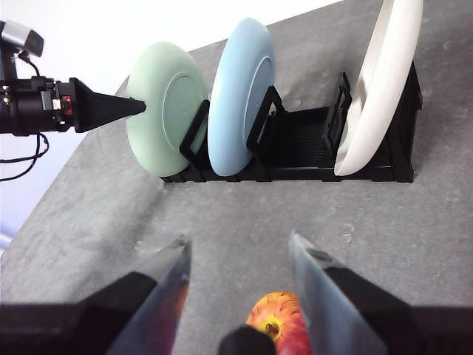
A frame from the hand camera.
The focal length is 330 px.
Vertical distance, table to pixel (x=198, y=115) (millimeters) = 73
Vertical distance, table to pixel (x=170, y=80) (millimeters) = 147
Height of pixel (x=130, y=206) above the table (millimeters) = 0
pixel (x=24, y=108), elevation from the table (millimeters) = 251
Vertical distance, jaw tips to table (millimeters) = 229
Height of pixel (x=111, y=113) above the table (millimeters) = 186
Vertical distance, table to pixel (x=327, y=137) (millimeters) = 63
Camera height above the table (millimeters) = 332
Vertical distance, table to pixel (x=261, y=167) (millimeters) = 27
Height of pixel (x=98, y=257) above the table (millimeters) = 0
